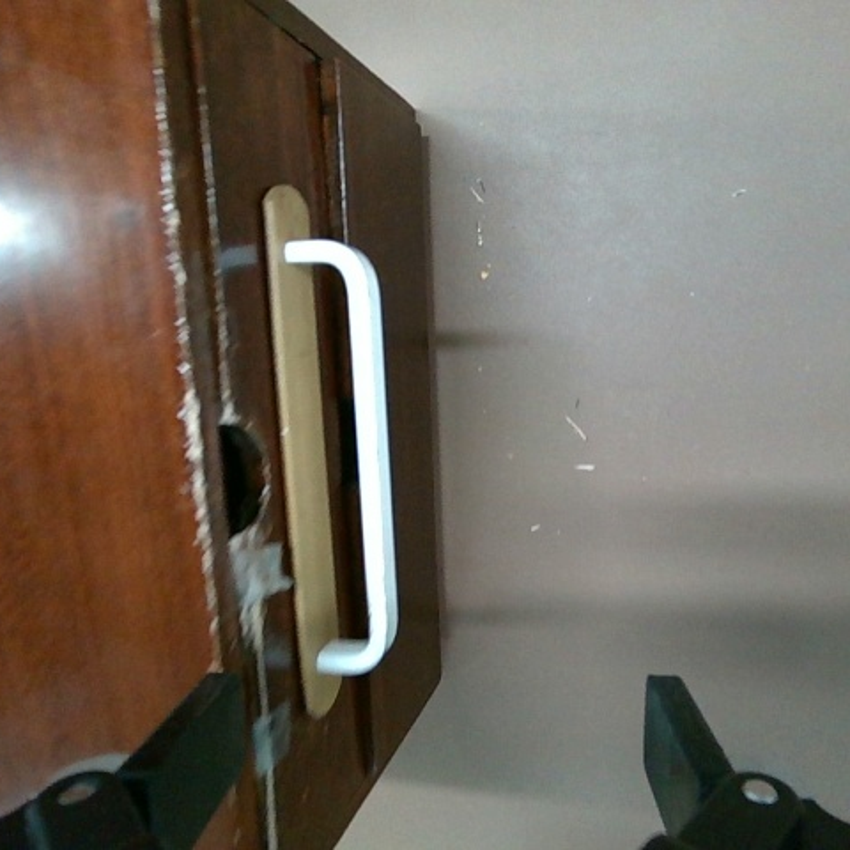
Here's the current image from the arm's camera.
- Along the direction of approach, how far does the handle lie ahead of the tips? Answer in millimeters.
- Around 97 millimeters forward.
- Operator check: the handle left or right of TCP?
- Confirmed: left.
